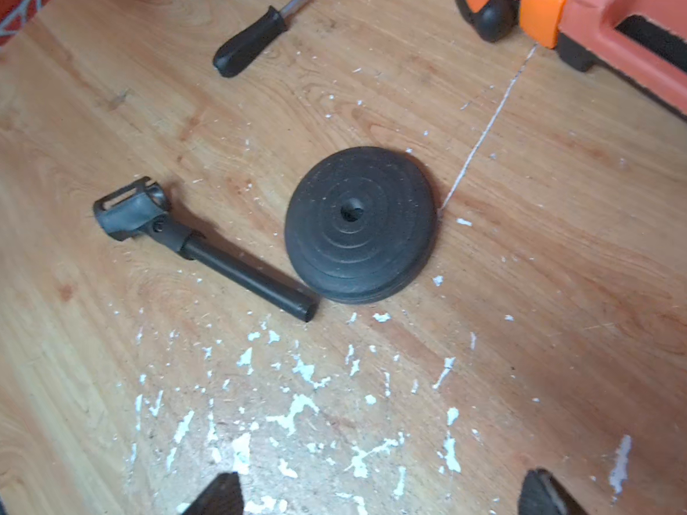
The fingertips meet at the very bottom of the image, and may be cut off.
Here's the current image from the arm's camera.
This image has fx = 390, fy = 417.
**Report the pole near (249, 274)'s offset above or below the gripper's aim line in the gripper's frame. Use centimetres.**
down by 3.9

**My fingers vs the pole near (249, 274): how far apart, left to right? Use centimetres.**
left by 9.8

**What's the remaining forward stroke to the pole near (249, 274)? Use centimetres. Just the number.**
18.6

